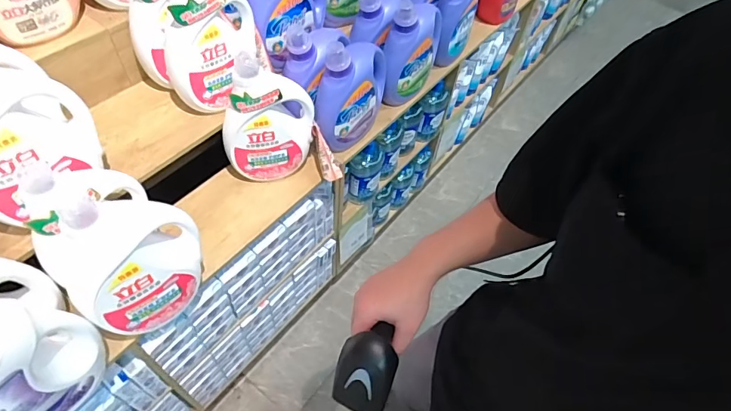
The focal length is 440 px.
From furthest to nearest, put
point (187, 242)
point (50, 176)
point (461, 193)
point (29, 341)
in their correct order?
point (461, 193) > point (187, 242) > point (50, 176) > point (29, 341)

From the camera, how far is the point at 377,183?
4.867 feet

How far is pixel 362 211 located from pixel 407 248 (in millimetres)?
570

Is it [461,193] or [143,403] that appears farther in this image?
[461,193]

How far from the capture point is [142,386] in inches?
39.59

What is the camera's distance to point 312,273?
148.7 centimetres

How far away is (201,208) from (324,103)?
1.241 ft

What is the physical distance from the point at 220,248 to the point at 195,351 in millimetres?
326

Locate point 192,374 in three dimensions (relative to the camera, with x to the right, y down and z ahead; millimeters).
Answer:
(-459, 449, 1180)

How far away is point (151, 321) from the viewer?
2.723 ft

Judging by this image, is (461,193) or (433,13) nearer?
(433,13)

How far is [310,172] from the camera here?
1.15m

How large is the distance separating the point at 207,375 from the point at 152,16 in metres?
0.93

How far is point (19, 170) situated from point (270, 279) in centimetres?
65.5

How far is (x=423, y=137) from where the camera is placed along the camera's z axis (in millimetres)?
1692

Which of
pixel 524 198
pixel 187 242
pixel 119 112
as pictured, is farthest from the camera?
pixel 119 112

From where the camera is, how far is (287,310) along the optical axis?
4.901 ft

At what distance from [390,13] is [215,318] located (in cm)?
91.4

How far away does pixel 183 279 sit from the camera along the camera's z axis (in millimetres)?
816

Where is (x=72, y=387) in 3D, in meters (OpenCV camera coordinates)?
(-0.488, 0.304, 0.740)

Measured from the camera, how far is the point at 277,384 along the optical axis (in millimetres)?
1584

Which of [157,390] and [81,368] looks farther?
[157,390]

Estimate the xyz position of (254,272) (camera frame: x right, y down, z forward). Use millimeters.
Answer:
(-279, 169, 1120)
